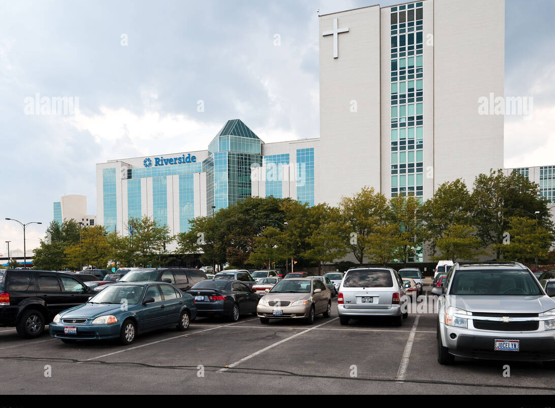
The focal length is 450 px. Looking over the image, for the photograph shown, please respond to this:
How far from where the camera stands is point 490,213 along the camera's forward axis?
5426cm

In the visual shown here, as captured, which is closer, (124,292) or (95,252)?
(124,292)

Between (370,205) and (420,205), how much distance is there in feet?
26.8

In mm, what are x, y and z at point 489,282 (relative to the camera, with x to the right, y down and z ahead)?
(4153, 1541, 8899)

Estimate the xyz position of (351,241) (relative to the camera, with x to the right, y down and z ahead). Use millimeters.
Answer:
(8600, 4328, 52667)

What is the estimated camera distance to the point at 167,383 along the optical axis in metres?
7.11

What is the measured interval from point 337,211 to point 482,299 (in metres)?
45.4

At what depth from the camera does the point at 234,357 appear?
9209 mm

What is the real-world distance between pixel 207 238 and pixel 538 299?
6569cm

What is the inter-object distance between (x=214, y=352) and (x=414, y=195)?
55312 mm

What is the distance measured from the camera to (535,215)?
51918mm

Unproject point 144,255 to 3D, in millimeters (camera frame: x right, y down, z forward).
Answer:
(-15606, 6038, 53146)

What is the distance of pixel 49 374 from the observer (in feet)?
25.7

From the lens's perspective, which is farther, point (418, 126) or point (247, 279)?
point (418, 126)

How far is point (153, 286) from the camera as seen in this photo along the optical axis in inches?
486

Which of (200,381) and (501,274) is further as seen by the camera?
(501,274)

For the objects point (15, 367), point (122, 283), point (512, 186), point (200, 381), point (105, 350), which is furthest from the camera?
point (512, 186)

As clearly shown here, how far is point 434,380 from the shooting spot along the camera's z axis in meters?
7.11

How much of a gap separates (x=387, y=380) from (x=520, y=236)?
4490cm

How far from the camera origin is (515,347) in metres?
7.18

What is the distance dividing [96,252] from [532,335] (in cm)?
6453

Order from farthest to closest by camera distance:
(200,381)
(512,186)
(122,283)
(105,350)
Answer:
(512,186) → (122,283) → (105,350) → (200,381)

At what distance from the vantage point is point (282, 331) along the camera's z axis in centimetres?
1292
